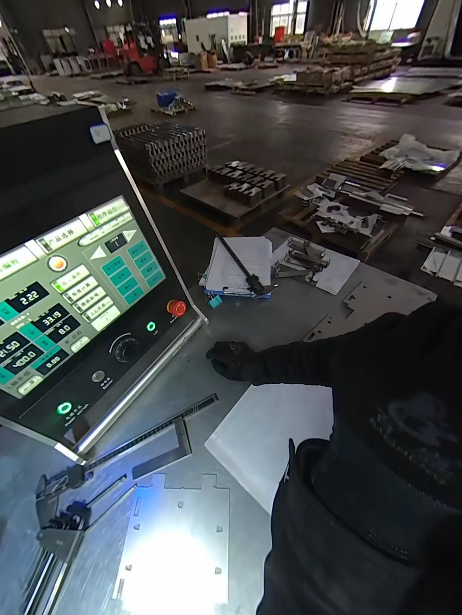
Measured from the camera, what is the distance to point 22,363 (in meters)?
0.370

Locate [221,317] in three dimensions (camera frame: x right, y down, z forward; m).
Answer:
(-0.028, 0.031, 0.711)

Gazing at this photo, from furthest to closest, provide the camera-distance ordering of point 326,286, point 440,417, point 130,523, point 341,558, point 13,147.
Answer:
point 326,286, point 130,523, point 13,147, point 341,558, point 440,417

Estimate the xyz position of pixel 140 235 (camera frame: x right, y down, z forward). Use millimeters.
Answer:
(-192, -153, 480)

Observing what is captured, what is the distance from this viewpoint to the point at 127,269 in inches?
18.60

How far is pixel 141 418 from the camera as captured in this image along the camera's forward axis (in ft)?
1.820

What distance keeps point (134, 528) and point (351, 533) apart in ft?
1.570

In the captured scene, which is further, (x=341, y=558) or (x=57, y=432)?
(x=57, y=432)

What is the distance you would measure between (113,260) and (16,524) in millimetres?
554

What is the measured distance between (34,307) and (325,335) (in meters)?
0.666

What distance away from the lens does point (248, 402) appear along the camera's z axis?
557 millimetres

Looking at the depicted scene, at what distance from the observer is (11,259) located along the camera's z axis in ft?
1.089

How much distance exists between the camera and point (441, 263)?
6.289 ft

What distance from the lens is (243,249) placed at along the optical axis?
0.917 metres

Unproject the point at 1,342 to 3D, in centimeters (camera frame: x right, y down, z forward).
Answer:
(-34.8, 5.3, 34.4)

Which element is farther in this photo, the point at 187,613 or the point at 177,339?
the point at 177,339

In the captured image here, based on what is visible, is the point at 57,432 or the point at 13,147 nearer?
the point at 13,147

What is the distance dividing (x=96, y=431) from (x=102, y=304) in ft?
0.965

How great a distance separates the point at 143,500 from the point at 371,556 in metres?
0.482

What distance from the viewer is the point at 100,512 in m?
0.447

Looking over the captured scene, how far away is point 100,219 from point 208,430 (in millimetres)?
497

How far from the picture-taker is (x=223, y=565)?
39.4 centimetres

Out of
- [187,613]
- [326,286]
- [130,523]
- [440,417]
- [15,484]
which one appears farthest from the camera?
[326,286]
